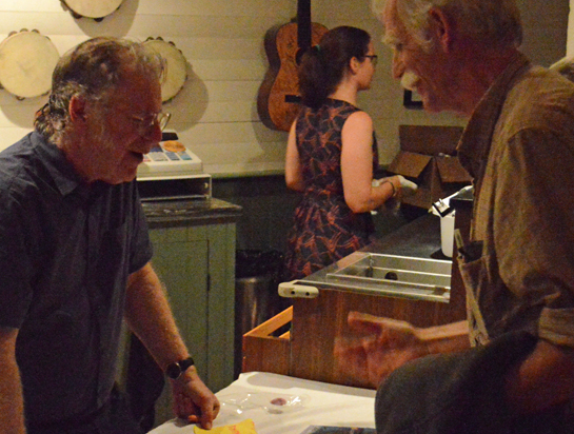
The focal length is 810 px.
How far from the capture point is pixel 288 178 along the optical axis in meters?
4.03

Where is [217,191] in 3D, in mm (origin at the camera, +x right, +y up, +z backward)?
(-440, 163, -5143)

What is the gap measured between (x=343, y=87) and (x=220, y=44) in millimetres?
1684

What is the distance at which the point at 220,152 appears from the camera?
16.9 ft

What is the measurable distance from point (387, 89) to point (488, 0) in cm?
448

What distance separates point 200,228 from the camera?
13.2 feet

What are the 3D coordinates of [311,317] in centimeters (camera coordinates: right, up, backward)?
(7, -28, -224)

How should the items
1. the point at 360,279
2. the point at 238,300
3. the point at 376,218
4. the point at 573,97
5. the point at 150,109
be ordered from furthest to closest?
the point at 376,218 → the point at 238,300 → the point at 360,279 → the point at 150,109 → the point at 573,97

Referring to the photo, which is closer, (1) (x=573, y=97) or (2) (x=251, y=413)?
(1) (x=573, y=97)

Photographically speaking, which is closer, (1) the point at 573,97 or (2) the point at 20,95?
(1) the point at 573,97

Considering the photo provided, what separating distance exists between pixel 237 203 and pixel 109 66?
338 centimetres

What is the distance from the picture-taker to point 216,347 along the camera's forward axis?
4.12 m

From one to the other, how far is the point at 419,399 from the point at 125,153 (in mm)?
1040

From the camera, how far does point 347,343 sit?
1.36m

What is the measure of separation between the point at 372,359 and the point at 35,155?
0.93 m

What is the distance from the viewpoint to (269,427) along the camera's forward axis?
1902 millimetres

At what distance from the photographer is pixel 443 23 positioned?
1.20 metres

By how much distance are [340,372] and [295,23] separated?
3.35 metres

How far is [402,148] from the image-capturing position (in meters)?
5.62

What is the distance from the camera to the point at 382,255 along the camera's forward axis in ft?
8.91

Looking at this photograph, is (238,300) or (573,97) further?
(238,300)

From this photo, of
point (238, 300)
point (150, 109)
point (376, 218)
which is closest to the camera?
point (150, 109)

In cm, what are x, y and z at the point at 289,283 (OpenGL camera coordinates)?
(1, -19, -226)
